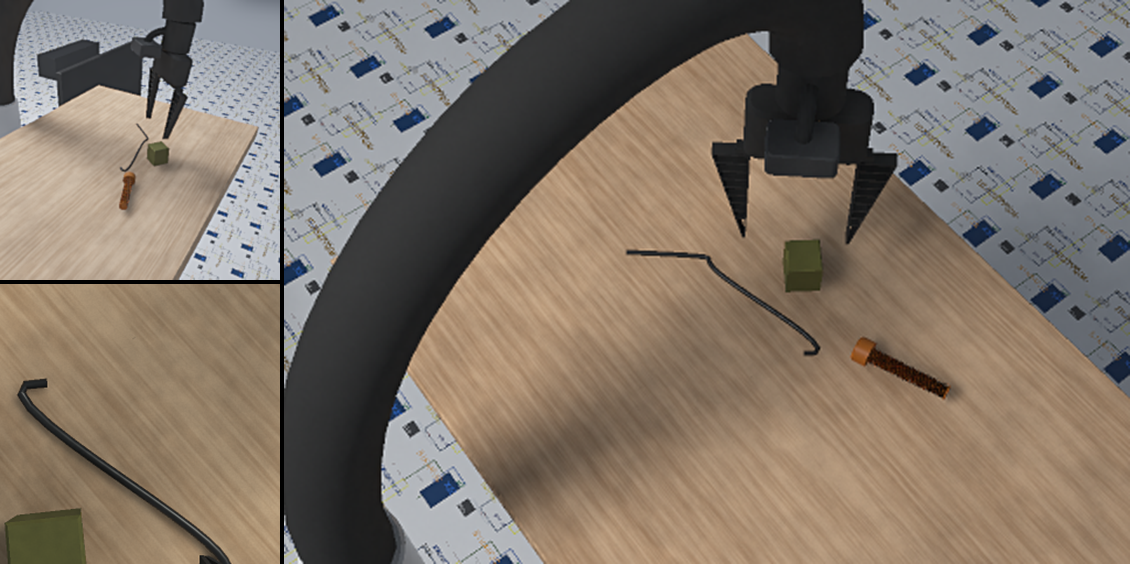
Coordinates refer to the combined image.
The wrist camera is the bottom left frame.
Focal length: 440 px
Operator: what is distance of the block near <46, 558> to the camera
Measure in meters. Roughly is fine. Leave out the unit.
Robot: 0.19
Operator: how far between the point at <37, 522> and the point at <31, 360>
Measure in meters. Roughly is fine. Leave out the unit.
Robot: 0.09
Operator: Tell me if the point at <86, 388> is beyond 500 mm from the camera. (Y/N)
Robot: N
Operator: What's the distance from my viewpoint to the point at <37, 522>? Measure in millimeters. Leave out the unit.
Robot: 188
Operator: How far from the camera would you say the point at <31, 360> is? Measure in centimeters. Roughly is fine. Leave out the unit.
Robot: 24
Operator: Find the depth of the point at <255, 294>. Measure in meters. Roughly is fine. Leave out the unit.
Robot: 0.26
